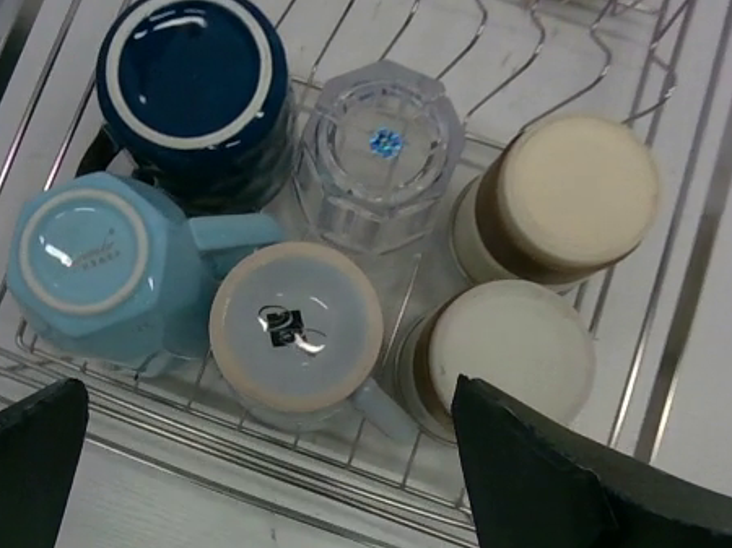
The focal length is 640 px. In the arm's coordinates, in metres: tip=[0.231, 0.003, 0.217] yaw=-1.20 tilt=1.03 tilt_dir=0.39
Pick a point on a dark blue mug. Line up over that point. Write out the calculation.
Dark blue mug: pixel (192, 65)
Spot straight below the gripper: (287, 438)
Gap right in the image: about -0.036 m
Gap up in the image: about 0.152 m
Image right, in the arm's axes = (cos(yaw), sin(yaw)) = (cos(-1.20), sin(-1.20)) = (0.362, -0.932)
Image up, in the arm's axes = (-sin(yaw), cos(yaw)) = (0.932, 0.362)
Move = gap right * image right + gap up * image up = -0.036 * (0.362, -0.932) + 0.152 * (0.932, 0.362) = (0.129, 0.089) m
Goal = tip + move = (0.231, 0.003) + (0.129, 0.089) = (0.360, 0.092) m
Length of the move = sqrt(0.129^2 + 0.089^2) = 0.157 m
Lined up before moving (within 0.02 m)? 0.157 >= 0.02, so no
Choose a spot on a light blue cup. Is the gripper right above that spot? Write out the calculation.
Light blue cup: pixel (113, 274)
Spot straight below the gripper: (287, 438)
Gap right in the image: about -0.058 m
Gap up in the image: about 0.057 m
Image right, in the arm's axes = (cos(yaw), sin(yaw)) = (cos(-1.20), sin(-1.20)) = (0.362, -0.932)
Image up, in the arm's axes = (-sin(yaw), cos(yaw)) = (0.932, 0.362)
Move = gap right * image right + gap up * image up = -0.058 * (0.362, -0.932) + 0.057 * (0.932, 0.362) = (0.032, 0.075) m
Goal = tip + move = (0.231, 0.003) + (0.032, 0.075) = (0.263, 0.078) m
Length of the move = sqrt(0.032^2 + 0.075^2) = 0.082 m
Lined up (within 0.02 m)? 0.082 >= 0.02, so no
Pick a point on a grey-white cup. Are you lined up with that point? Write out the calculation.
Grey-white cup: pixel (296, 327)
Spot straight below the gripper: (287, 438)
Gap right in the image: about 0.008 m
Gap up in the image: about 0.042 m
Image right, in the arm's axes = (cos(yaw), sin(yaw)) = (cos(-1.20), sin(-1.20)) = (0.362, -0.932)
Image up, in the arm's axes = (-sin(yaw), cos(yaw)) = (0.932, 0.362)
Move = gap right * image right + gap up * image up = 0.008 * (0.362, -0.932) + 0.042 * (0.932, 0.362) = (0.042, 0.008) m
Goal = tip + move = (0.231, 0.003) + (0.042, 0.008) = (0.273, 0.011) m
Length of the move = sqrt(0.042^2 + 0.008^2) = 0.043 m
Lined up (within 0.02 m)? 0.043 >= 0.02, so no
